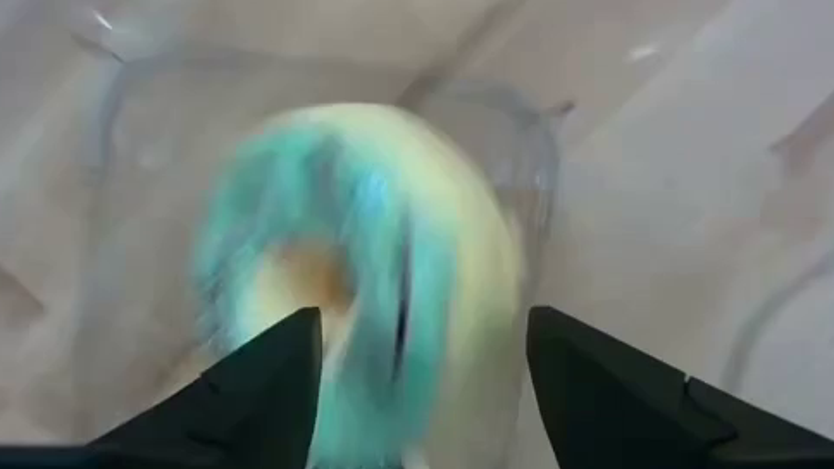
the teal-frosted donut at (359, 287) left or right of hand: Left.
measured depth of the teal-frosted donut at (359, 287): 15 centimeters.
